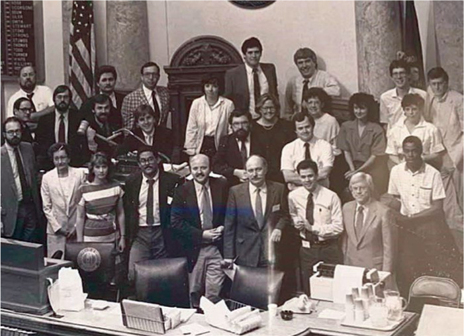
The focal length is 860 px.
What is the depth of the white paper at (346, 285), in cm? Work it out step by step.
Edge pixels: (343, 265), (343, 303)
Physical span ≈ 24.7 cm
Span in the image = 303 - 265 = 38 px
Depth = focal length × physical span / span in the image = 860 × 24.7 / 38 = 559.0 cm
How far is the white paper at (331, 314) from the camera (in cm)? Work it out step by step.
Edge pixels: (319, 312), (344, 315)
Physical span ≈ 16.6 cm
Span in the image = √((344 - 319)² + (315 - 312)²) = 25 px
Depth = focal length × physical span / span in the image = 860 × 16.6 / 25 = 571.0 cm
